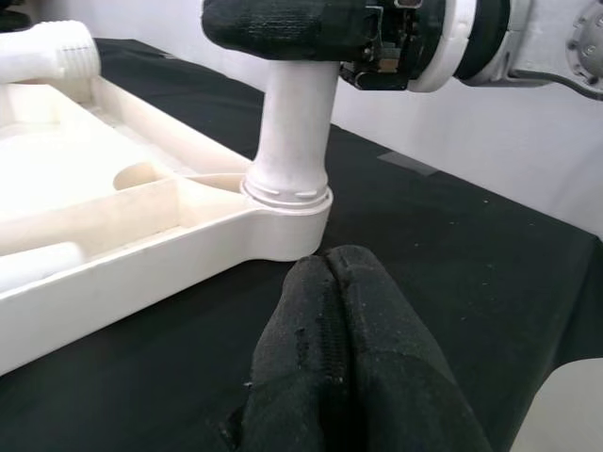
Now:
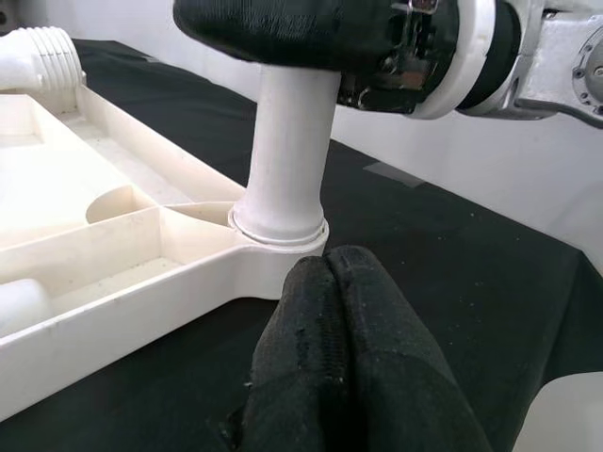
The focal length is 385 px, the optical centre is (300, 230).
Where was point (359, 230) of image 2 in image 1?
[366, 206]
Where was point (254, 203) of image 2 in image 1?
[263, 171]
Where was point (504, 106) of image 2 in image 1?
[498, 78]
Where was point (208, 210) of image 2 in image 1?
[223, 181]
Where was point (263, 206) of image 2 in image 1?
[272, 173]
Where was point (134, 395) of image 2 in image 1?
[157, 335]
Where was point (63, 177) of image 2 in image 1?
[90, 156]
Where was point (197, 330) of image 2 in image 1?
[213, 286]
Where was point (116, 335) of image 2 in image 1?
[140, 284]
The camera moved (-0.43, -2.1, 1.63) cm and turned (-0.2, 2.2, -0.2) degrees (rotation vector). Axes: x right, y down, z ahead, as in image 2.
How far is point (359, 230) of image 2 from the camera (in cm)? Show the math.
In image 1: (366, 206)
Lens distortion: small
Corrected for the turn = (366, 206) rotated by (0.2, -2.2, 0.2) degrees = (351, 205)
Parallax in y = 205 - 230 = -25 px
Pixels from centre = 205 - 230 = -25 px
Depth = (focal length * move down - pixels from centre * move ahead) / parallax = (385 * (-2.1) - (-25) * 1.63) / (-25) = (-808.5 - (-40.75)) / (-25) = -767.75 / (-25) = 30.7 cm
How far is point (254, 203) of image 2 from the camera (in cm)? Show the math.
In image 1: (263, 171)
Lens distortion: small
Corrected for the turn = (263, 171) rotated by (0.2, -2.2, 0.2) degrees = (248, 169)
Parallax in y = 169 - 203 = -34 px
Pixels from centre = 169 - 230 = -61 px
Depth = (focal length * move down - pixels from centre * move ahead) / parallax = (385 * (-2.1) - (-61) * 1.63) / (-34) = (-808.5 - (-99.43)) / (-34) = -709.07 / (-34) = 20.9 cm
